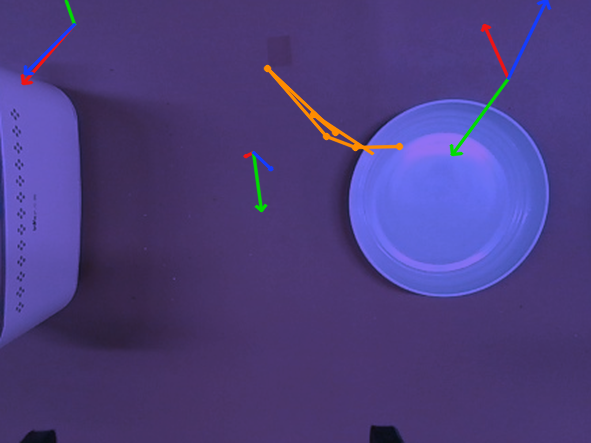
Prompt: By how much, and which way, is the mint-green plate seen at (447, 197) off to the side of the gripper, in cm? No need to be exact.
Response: 21 centimeters right

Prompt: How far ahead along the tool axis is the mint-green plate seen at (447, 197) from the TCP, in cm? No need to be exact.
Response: About 39 centimeters

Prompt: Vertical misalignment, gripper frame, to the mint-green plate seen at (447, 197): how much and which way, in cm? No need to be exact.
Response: 7 centimeters up

